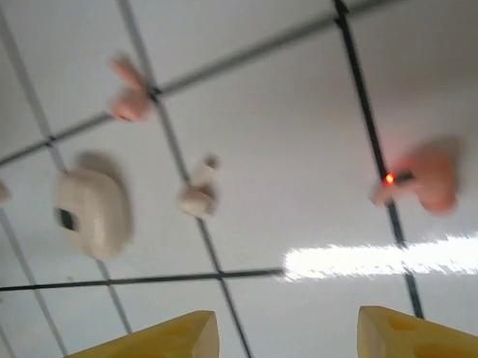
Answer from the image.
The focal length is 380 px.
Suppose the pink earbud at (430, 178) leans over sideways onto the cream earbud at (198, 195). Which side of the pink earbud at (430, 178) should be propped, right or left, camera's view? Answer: Left.
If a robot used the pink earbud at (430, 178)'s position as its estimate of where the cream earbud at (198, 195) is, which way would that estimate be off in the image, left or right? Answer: Right.
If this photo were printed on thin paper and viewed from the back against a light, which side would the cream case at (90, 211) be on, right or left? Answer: Right.
